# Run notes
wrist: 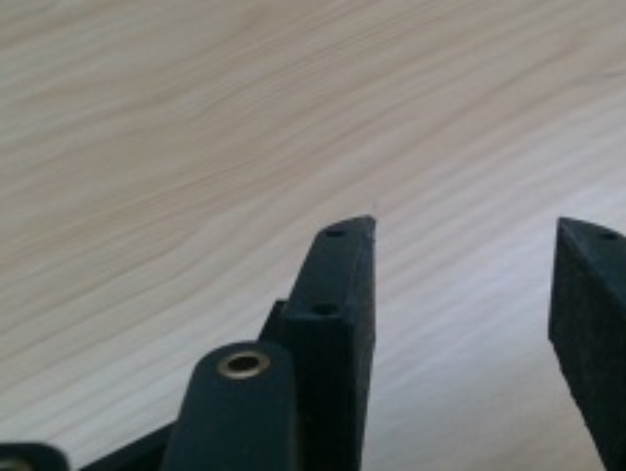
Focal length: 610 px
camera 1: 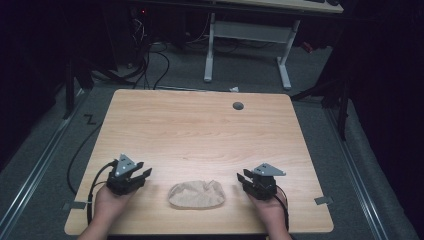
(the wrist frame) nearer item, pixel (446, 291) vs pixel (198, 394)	pixel (198, 394)
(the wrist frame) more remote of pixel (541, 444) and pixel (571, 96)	pixel (571, 96)
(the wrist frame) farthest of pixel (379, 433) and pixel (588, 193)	pixel (588, 193)
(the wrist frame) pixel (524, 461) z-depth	5 inches
